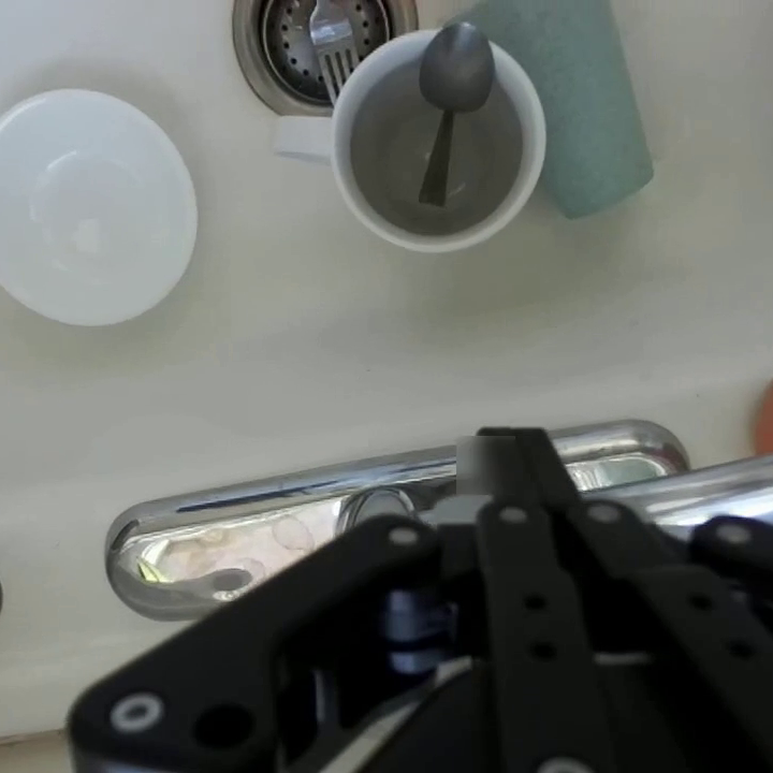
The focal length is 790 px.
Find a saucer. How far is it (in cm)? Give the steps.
Pixel: (82, 207)
Opposite edges: (2, 286), (160, 129)
Size in pixels = √((160 - 2)² + (286 - 129)²) = 223 px
Physical size ≈ 13.7 cm
Distance = focal length × physical size / size in pixels = 790 × 13.7 / 223 = 48.5 cm
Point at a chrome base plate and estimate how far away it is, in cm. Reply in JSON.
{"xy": [282, 538], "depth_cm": 33.8}
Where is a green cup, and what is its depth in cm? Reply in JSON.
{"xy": [577, 107], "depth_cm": 42.3}
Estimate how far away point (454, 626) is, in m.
0.125
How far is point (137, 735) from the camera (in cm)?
8.2
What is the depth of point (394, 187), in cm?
48.4
